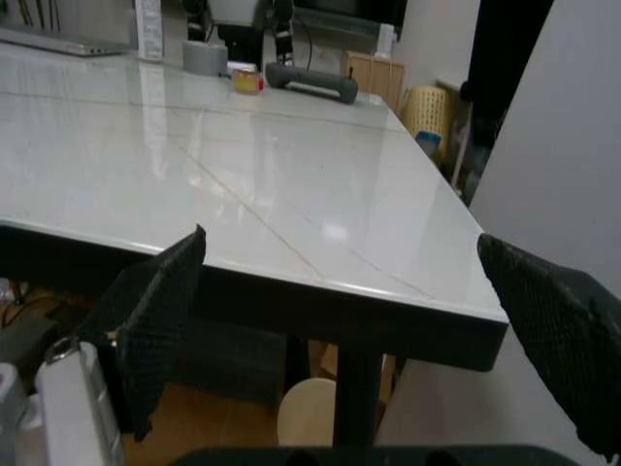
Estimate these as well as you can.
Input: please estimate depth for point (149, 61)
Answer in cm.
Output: 74.6 centimetres
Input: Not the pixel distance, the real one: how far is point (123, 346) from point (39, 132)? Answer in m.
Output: 0.350 metres
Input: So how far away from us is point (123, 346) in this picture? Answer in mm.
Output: 69 millimetres
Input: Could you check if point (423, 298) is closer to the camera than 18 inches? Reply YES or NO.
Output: YES
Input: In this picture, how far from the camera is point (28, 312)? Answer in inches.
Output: 47.5 inches
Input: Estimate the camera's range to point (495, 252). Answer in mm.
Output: 111 millimetres
